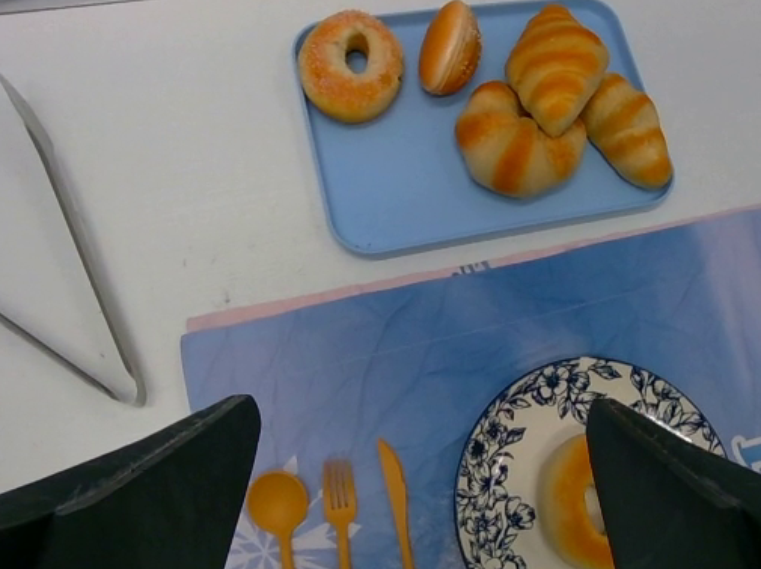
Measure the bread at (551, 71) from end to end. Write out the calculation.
Physical size: about 7.6 cm
Opposite edges: (523, 104), (587, 30)
Apparent size = sqrt((587 - 523)^2 + (104 - 30)^2) = 98 px
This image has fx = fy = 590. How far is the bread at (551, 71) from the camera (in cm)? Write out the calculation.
Distance from the camera = focal length * physical size / apparent size = 590 * 7.6 / 98 = 45.8 cm
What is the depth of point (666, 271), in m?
0.501
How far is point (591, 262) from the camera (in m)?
0.494
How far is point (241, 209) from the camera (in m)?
0.466
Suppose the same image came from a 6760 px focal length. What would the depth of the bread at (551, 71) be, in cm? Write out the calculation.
Distance from the camera = focal length * physical size / apparent size = 6760 * 7.6 / 98 = 524.2 cm
